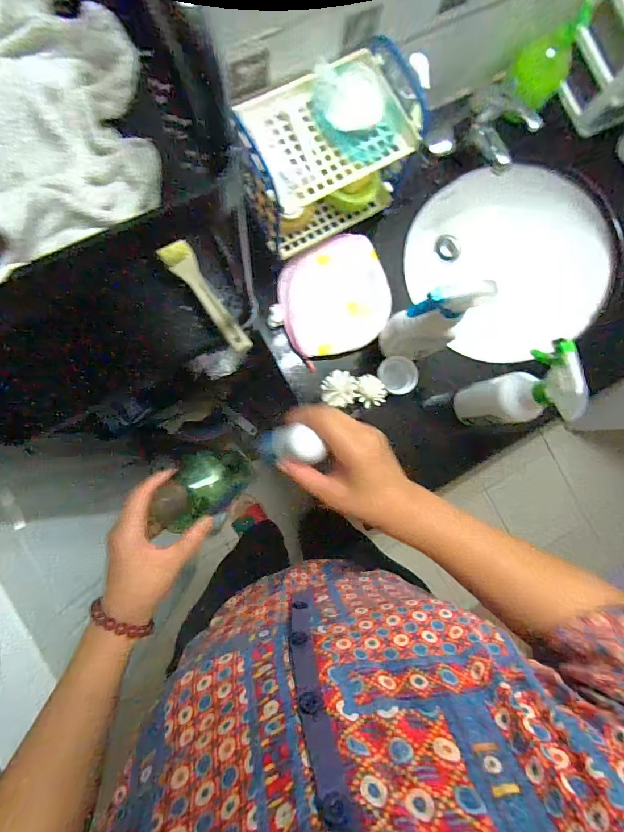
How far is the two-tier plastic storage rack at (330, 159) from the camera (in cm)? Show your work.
Opposite edges: (246, 190), (425, 105)
True size ≈ 28.3 cm
Apparent size = sqrt((425 - 246)^2 + (190 - 105)^2) = 198 px
Focal length ≈ 390 px
Distance from the camera = focal length * true size / apparent size = 390 * 28.3 / 198 = 55.7 cm
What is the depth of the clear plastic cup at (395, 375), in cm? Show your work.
Opposite edges: (376, 375), (419, 375)
True size ≈ 6.7 cm
Apparent size = 419 - 376 = 43 px
Distance from the camera = focal length * true size / apparent size = 390 * 6.7 / 43 = 60.8 cm
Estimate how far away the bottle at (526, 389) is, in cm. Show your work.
Opposite edges: (458, 419), (579, 357)
True size ≈ 19.3 cm
Apparent size = sqrt((579 - 458)^2 + (419 - 357)^2) = 136 px
Distance from the camera = focal length * true size / apparent size = 390 * 19.3 / 136 = 55.3 cm
